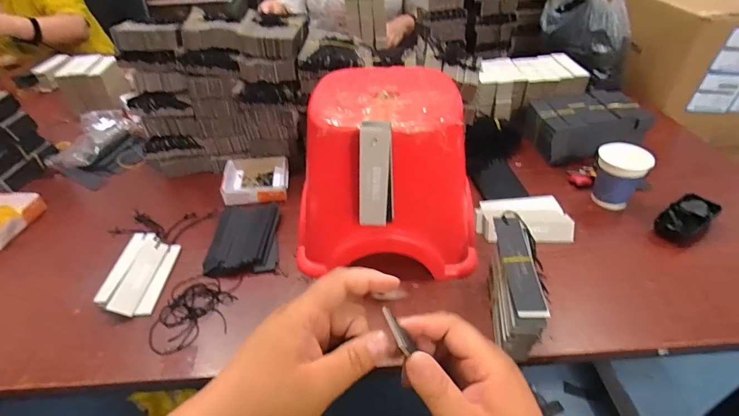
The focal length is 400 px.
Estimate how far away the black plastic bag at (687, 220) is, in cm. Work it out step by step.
Opposite edges: (700, 196), (669, 242)
True size ≈ 8.5 cm
Size in the image = √((700 - 669)² + (242 - 196)²) = 55 px
Distance from the camera = focal length × true size / size in the image = 400 × 8.5 / 55 = 61.8 cm
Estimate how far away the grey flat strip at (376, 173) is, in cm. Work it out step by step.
Opposite edges: (375, 120), (374, 225)
True size ≈ 12.1 cm
Size in the image = √((375 - 374)² + (225 - 120)²) = 105 px
Distance from the camera = focal length × true size / size in the image = 400 × 12.1 / 105 = 46.1 cm
